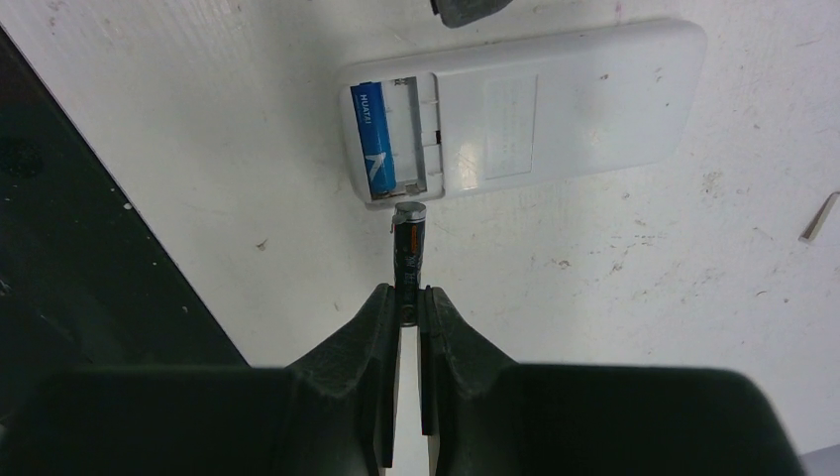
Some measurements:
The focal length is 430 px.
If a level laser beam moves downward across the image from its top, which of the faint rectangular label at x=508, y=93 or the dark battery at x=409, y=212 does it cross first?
The faint rectangular label.
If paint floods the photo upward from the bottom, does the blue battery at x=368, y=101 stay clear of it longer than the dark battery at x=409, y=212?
Yes.
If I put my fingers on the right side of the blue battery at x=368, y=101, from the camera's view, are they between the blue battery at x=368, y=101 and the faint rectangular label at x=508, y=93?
Yes.
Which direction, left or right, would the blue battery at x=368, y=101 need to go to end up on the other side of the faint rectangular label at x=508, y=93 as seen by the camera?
Right.
